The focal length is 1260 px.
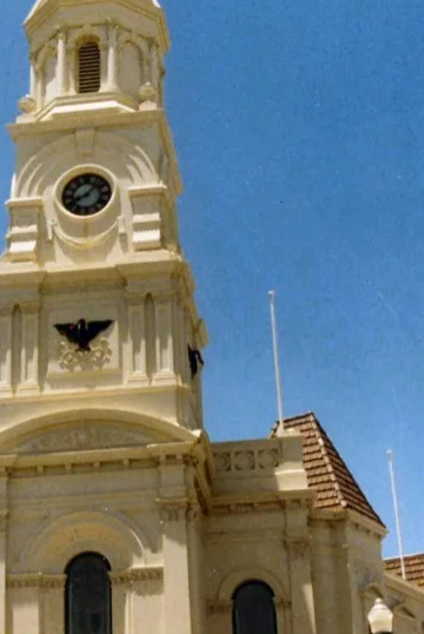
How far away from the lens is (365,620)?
35823 millimetres

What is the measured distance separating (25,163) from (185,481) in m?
11.6

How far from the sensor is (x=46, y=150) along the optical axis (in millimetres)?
37645

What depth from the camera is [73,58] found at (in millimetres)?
39155

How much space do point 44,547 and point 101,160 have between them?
1176cm

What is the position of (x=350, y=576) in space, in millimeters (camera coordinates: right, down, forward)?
(3963, 7439, 35938)

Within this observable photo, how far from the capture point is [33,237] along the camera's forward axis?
36464 mm

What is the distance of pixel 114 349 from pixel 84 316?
1396 mm

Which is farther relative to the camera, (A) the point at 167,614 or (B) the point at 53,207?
(B) the point at 53,207

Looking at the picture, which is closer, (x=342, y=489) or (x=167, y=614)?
(x=167, y=614)

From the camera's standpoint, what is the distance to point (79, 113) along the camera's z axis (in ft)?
123

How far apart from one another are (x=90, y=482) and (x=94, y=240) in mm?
7581

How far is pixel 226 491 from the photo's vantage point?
117ft

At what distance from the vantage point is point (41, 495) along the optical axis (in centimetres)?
3232

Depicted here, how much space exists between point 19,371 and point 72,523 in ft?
16.1

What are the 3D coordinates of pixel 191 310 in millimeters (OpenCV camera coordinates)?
(-624, -190, 38200)

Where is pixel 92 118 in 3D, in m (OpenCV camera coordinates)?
(-3.50, -5.80, 37.28)

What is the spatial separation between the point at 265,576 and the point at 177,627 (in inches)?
192

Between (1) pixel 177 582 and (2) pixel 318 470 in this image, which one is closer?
(1) pixel 177 582

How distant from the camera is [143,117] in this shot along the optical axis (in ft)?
122

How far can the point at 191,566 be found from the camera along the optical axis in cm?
3140
